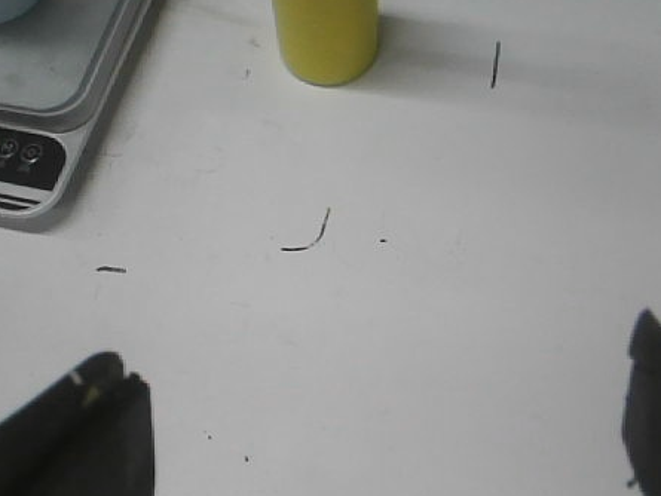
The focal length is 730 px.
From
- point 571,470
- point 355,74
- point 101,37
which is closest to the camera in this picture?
point 571,470

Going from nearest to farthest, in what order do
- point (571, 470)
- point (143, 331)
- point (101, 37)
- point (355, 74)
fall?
point (571, 470), point (143, 331), point (101, 37), point (355, 74)

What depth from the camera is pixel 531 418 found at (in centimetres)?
36.9

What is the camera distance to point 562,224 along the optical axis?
1.361 ft

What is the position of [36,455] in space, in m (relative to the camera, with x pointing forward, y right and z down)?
(0.087, -0.033, 0.023)

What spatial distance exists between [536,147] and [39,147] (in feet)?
0.94

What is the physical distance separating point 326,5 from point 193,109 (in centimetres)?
11.1

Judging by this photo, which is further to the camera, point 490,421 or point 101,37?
point 101,37

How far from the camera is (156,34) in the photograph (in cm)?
47.7

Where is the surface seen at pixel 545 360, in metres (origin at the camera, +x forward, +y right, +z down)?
(0.381, 0.112, 0.058)

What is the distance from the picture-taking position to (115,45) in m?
0.43

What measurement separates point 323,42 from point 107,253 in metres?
0.17

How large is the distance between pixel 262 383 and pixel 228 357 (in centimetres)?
2.3

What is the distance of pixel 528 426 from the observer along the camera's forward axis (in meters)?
0.37

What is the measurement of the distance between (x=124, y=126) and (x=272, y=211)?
10.8 centimetres

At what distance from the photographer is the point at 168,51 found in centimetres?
47.1

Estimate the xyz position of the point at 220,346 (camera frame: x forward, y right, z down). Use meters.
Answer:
(0.389, -0.057, 0.051)

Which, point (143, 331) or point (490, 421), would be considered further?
point (143, 331)

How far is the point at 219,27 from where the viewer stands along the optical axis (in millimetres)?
480

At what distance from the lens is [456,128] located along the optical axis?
0.44 meters

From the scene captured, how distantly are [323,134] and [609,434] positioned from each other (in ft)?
0.75

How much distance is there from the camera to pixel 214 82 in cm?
46.0
